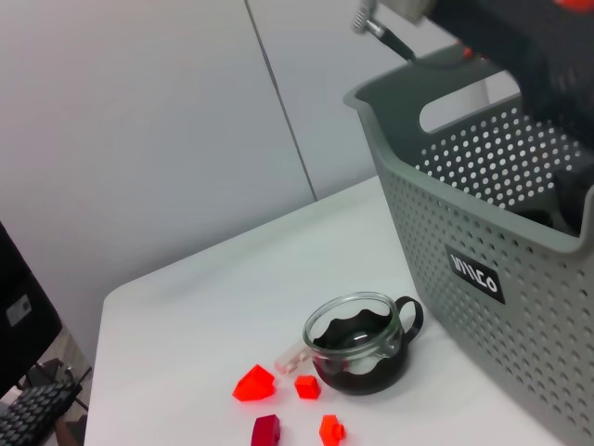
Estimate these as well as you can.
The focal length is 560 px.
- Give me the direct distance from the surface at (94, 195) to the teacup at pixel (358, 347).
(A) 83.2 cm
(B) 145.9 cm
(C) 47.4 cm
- C
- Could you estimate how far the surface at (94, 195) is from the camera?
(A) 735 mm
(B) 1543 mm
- A
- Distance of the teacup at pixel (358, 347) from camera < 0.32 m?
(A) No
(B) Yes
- A
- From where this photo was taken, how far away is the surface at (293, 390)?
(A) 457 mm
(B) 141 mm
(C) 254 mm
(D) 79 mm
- A
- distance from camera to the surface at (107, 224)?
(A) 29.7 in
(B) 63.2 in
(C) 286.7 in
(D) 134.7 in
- A
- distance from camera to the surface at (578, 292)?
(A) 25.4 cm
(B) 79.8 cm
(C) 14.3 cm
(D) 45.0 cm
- A
